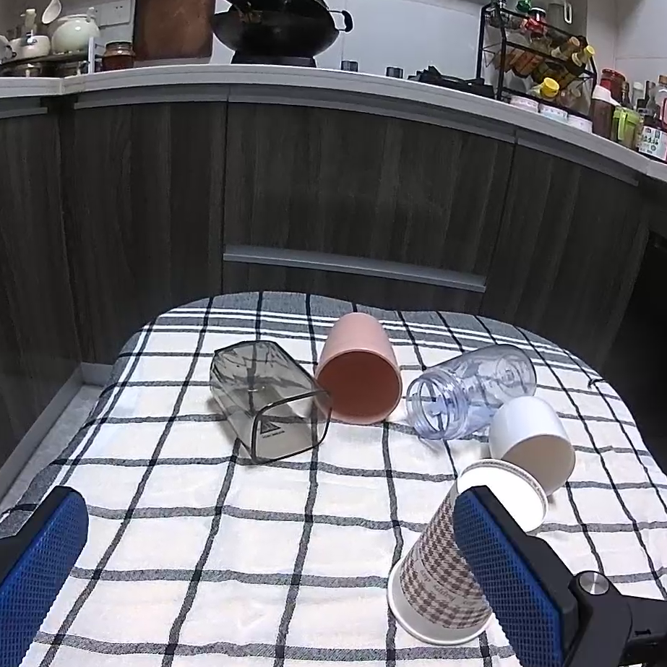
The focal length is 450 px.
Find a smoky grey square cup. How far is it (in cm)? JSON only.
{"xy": [268, 398], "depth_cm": 31.4}
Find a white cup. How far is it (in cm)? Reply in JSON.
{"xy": [532, 441], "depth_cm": 28.2}
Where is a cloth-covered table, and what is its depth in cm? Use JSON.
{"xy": [202, 596], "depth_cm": 23.3}
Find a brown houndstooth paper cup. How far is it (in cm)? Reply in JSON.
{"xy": [446, 577], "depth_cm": 19.4}
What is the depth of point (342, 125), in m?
0.779
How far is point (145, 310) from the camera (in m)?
1.047
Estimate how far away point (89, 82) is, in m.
0.737
